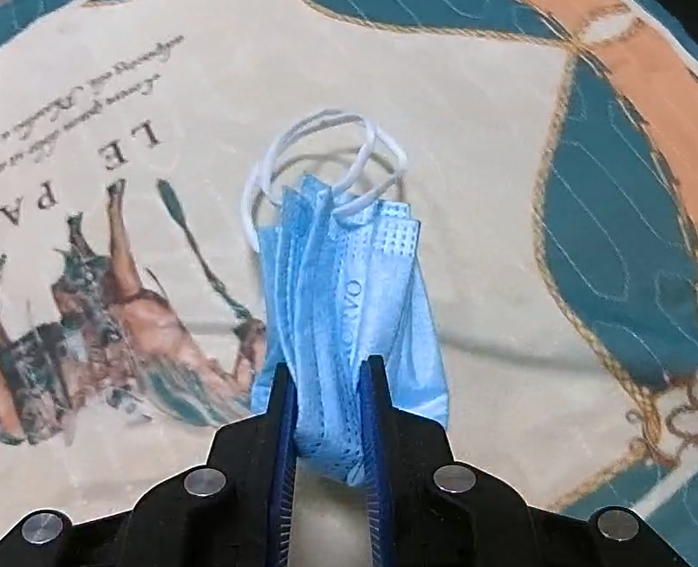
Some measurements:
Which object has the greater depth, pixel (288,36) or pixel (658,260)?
pixel (288,36)

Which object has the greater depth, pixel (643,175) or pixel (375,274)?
pixel (643,175)

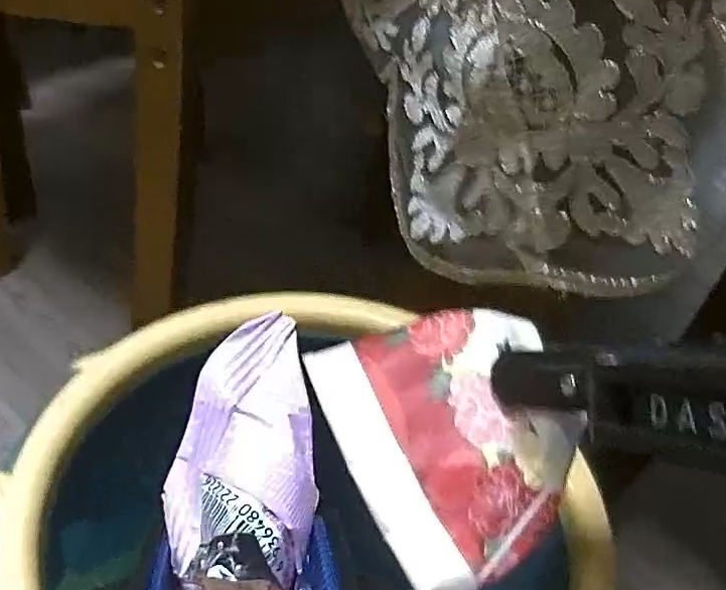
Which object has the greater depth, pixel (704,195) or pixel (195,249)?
pixel (195,249)

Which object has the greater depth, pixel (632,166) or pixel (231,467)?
pixel (632,166)

